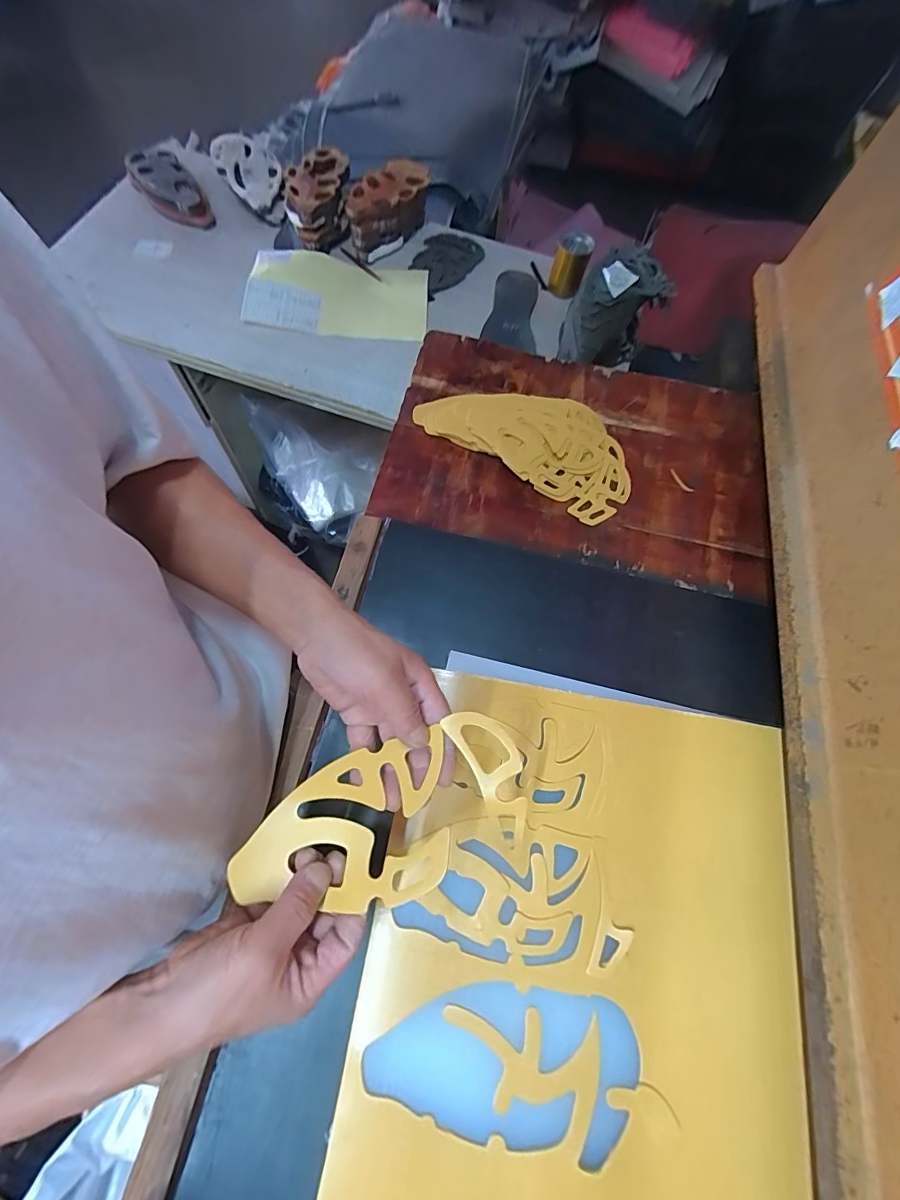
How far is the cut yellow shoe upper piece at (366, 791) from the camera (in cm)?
33.0
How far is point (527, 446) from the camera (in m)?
0.62
